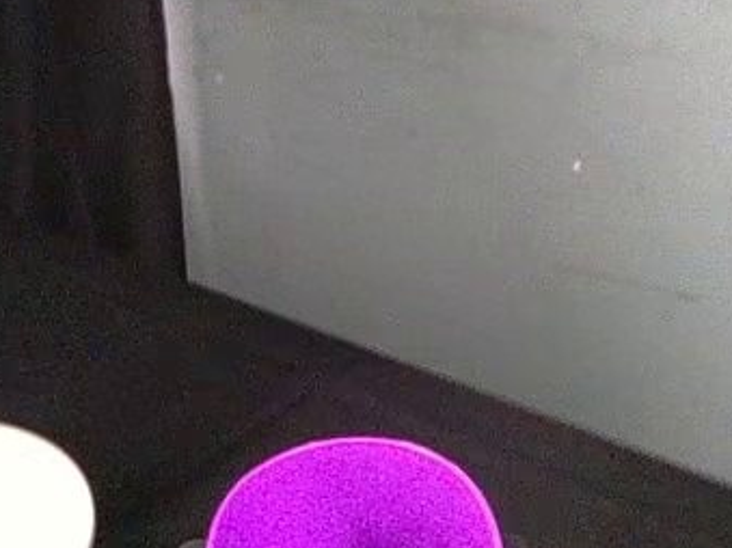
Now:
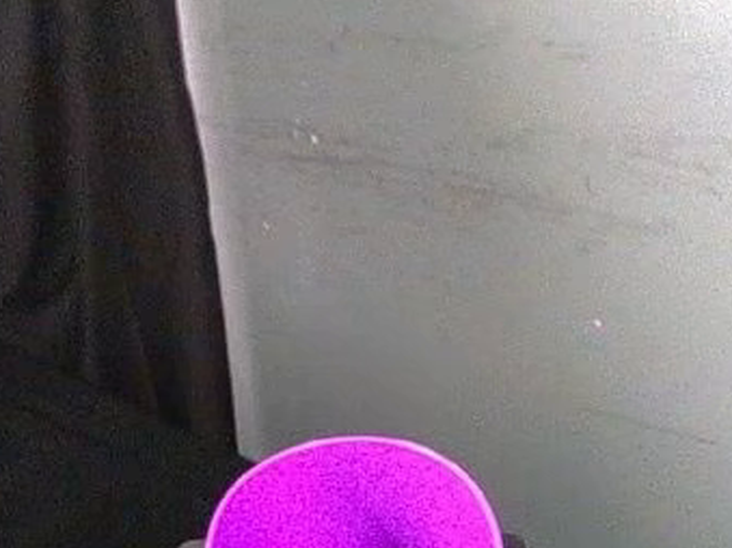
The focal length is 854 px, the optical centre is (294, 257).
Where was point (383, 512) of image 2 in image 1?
moved
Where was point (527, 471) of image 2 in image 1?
[492, 337]
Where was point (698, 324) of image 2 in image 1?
[688, 158]
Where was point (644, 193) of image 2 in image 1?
[639, 8]
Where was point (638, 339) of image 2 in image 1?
[621, 180]
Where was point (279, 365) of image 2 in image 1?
[232, 234]
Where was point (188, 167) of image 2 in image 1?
[140, 7]
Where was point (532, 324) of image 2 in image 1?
[506, 170]
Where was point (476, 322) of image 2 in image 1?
[445, 171]
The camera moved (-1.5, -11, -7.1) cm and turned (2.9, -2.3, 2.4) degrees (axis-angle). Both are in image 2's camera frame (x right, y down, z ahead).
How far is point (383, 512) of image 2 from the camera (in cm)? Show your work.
Match in image 1: it moved, so can't triangulate
Depth by eye ≈ 16.5 cm
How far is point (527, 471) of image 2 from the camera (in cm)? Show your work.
Match in image 1: (492, 337)
Lens distortion: small
Without the rotation = (492, 337) rotated by (-2.9, 2.3, -2.4) degrees = (534, 373)
Disparity in y = 373 - 471 = -98 px
Pixels from centre = 373 - 257 = 116 px
Depth = (focal length * move down - pixels from centre * move ahead) / disparity = (854 * (-11) - 116 * (-7.1)) / (-98) = (-9394 - (-823.6)) / (-98) = -8570.4 / (-98) = 87.5 cm
